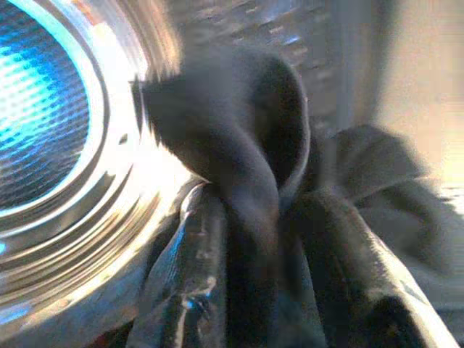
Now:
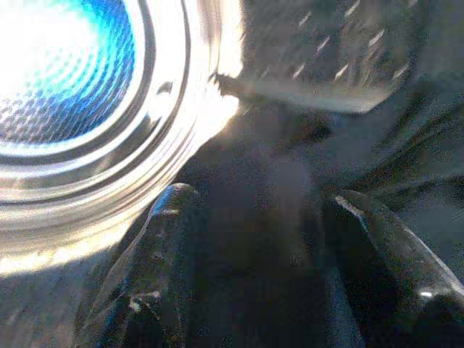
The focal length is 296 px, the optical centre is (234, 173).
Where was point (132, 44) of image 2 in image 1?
[86, 105]
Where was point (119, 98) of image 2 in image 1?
[77, 154]
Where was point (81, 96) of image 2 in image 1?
[37, 155]
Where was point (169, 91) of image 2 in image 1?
[124, 141]
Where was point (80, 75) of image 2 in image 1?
[34, 135]
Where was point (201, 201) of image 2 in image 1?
on the gripper
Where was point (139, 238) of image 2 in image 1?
on the gripper
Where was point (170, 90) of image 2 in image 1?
[125, 140]
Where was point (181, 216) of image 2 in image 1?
on the gripper
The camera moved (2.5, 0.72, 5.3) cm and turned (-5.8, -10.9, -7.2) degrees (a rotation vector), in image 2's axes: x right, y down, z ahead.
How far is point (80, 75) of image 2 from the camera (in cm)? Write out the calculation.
Match in image 1: (34, 135)
Lens distortion: small
Without the rotation = (34, 135) rotated by (5.8, 10.9, 7.2) degrees = (112, 90)
Shift in x = 112 − 80 = 32 px
Pixels from centre = 112 − 234 = -122 px
Depth = (focal length × move right − pixels from centre × move ahead) ÷ shift = (296 × 2.5 − (-122) × 5.3) ÷ 32 = (740 − (-646.6)) ÷ 32 = 1386.6 ÷ 32 = 43.3 cm
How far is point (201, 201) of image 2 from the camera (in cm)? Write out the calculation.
Match in image 1: it moves with the camera, so can't triangulate
Depth ≈ 9.1 cm
